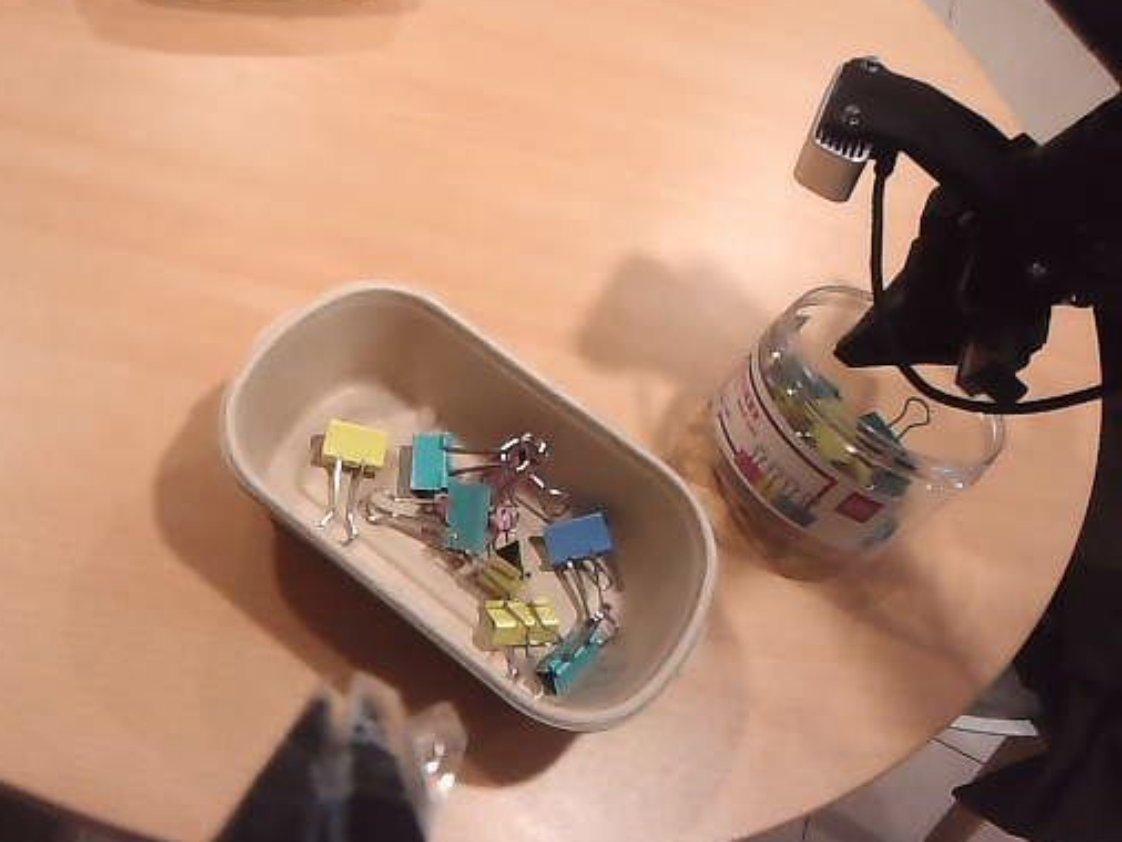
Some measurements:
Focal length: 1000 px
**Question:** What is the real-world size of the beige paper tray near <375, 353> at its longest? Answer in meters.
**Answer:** 0.186

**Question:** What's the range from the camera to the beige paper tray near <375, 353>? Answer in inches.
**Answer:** 16.6

